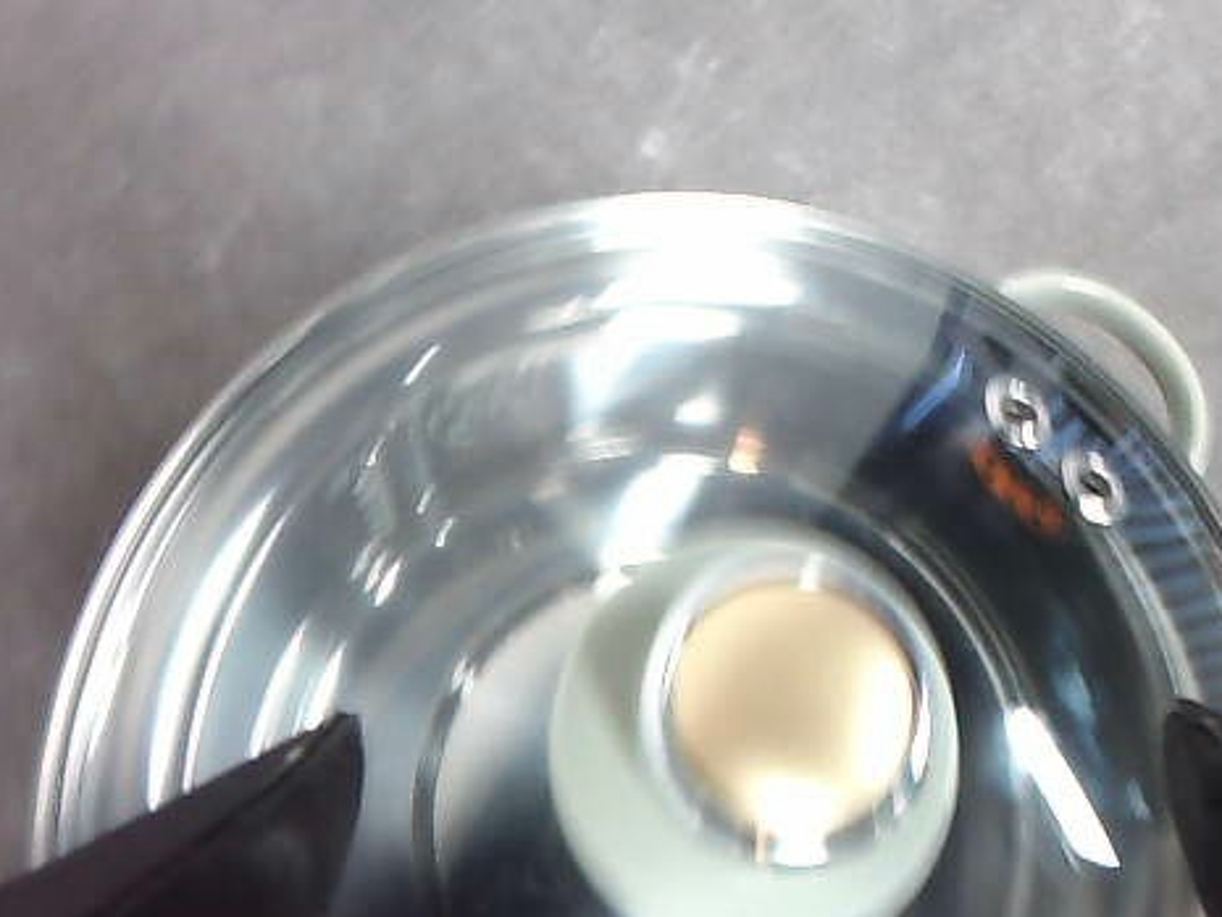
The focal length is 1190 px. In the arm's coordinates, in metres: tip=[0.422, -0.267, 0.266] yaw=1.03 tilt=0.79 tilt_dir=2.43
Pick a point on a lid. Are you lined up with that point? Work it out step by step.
Lid: at (755, 595)
Spot straight below the gripper: (703, 874)
Error right in the image ~ 0.006 m
Error up in the image ~ 0.041 m
Image right, in the arm's axes = (cos(yaw), sin(yaw)) = (cos(1.03), sin(1.03)) = (0.515, 0.857)
Image up, in the arm's axes = (-sin(yaw), cos(yaw)) = (-0.857, 0.515)
Move = error right * image right + error up * image up = 0.006 * (0.515, 0.857) + 0.041 * (-0.857, 0.515) = (-0.032, 0.026) m
Target = tip + move = (0.422, -0.267) + (-0.032, 0.026) = (0.390, -0.241) m
Length of the move = sqrt((-0.032)**2 + 0.026**2) = 0.041 m
Lined up (within 0.02 m)? 0.041 >= 0.02, so no
